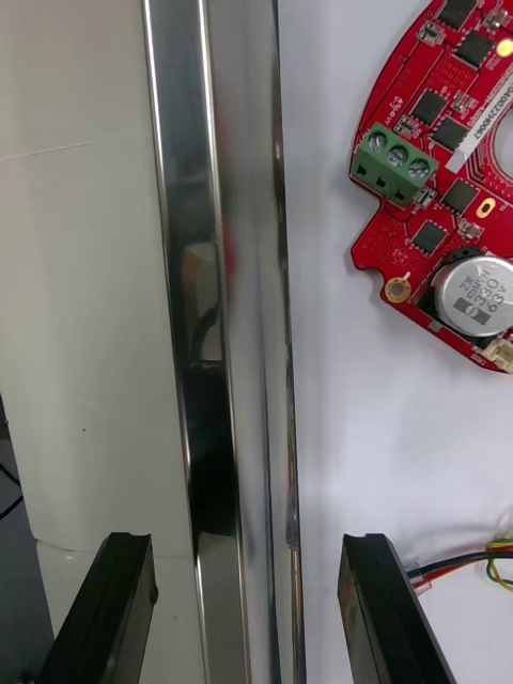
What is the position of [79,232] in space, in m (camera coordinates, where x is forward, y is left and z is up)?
(0.110, 0.044, 0.029)

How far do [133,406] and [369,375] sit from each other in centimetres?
6.6

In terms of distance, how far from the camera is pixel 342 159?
0.315 ft

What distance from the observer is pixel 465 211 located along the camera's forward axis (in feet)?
0.298

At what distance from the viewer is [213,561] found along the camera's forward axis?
0.305 ft

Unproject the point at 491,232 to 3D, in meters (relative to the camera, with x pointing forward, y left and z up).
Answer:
(0.090, -0.053, 0.024)

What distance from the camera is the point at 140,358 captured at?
11.7cm

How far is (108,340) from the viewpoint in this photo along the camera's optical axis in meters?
0.117

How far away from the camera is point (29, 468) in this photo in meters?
0.134

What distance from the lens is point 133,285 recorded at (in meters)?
0.111

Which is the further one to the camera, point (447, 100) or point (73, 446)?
point (73, 446)

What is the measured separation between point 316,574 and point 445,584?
0.124 ft

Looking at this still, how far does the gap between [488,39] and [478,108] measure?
0.013 metres

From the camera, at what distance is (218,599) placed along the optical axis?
0.313ft

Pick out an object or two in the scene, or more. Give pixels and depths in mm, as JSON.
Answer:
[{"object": "circuit board", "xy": [449, 183], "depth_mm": 91}]

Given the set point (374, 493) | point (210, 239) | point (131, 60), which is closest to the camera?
point (210, 239)

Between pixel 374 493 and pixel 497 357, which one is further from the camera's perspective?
pixel 374 493

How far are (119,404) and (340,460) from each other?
65mm
